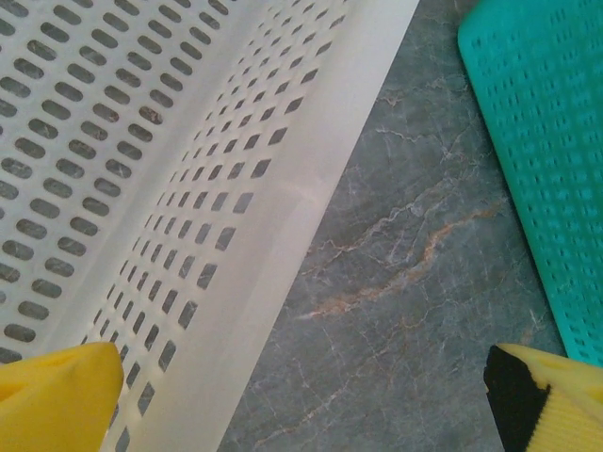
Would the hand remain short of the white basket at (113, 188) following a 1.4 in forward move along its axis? yes
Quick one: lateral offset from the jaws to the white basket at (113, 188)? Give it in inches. left 3.3 in
